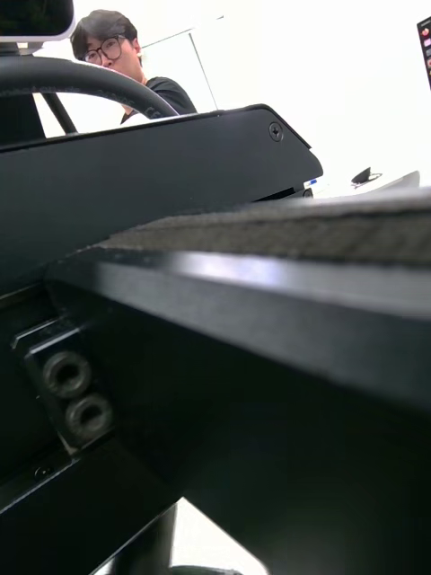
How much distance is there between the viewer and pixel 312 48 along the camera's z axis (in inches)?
106.91

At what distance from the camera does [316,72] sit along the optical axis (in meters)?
2.80

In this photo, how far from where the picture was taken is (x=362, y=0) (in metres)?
2.16

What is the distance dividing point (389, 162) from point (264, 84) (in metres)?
1.67

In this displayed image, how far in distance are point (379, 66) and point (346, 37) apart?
0.34m

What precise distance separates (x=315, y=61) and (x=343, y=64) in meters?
0.31

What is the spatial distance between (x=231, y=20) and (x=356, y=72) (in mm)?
1777

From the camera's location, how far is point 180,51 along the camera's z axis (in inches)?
146.05

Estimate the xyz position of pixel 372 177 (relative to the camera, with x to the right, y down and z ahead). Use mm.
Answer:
(1225, -847, 2667)

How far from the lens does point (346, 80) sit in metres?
2.58

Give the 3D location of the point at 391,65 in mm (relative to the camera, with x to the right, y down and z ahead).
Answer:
(1137, -1408, 2195)

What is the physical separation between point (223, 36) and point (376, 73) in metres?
2.10

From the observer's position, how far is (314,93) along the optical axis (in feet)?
9.65

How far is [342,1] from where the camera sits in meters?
2.29

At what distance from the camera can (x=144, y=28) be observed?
3.43 meters

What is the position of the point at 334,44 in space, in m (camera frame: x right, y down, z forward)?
(0.889, -1.763, 2.517)

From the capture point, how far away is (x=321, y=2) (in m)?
2.45
